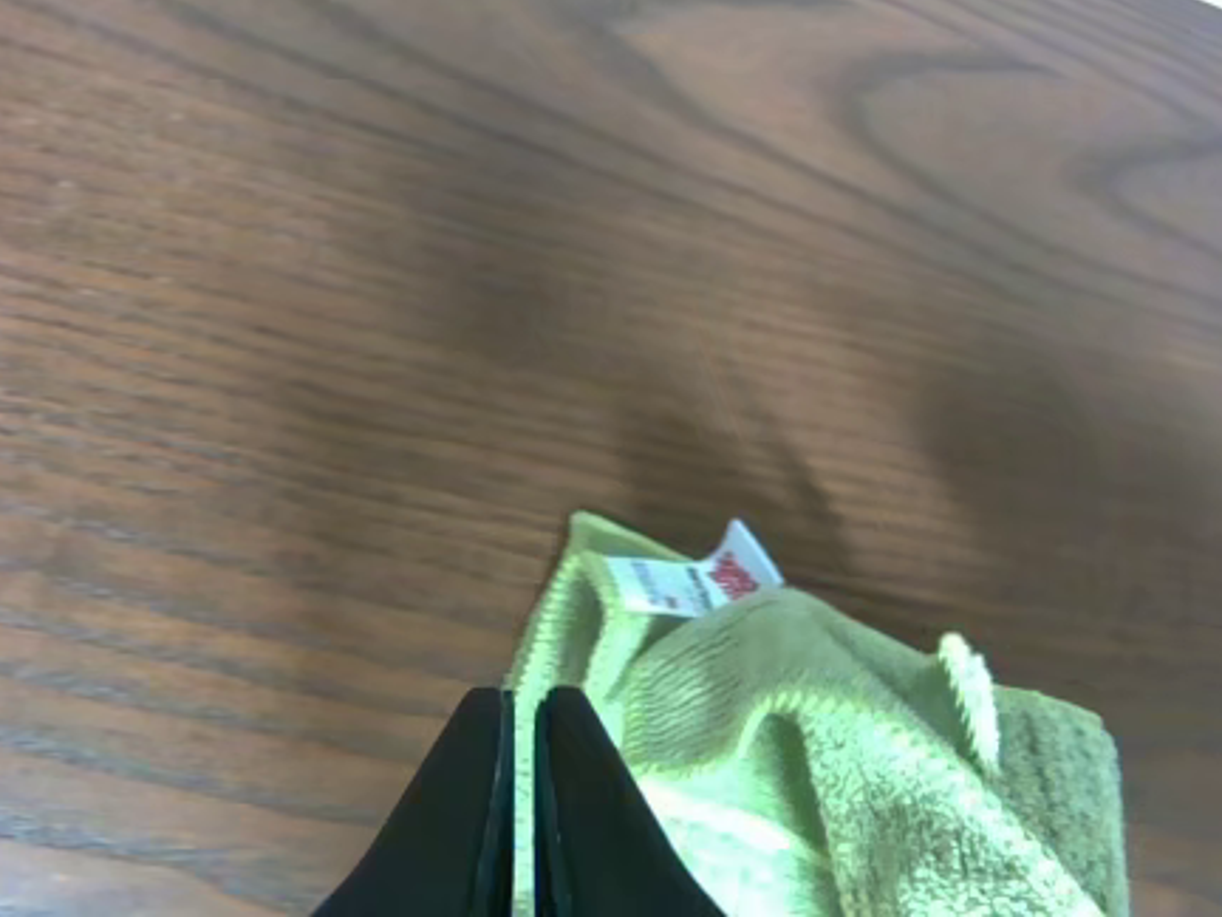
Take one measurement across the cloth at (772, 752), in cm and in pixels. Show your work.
Physical size ≈ 15.4 cm
Endpoints: (515, 668), (1123, 867)
Size in pixels = √((1123 − 515)² + (867 − 668)²) = 640 px
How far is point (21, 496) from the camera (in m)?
0.192
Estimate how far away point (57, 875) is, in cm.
17.8
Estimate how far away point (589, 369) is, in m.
0.243
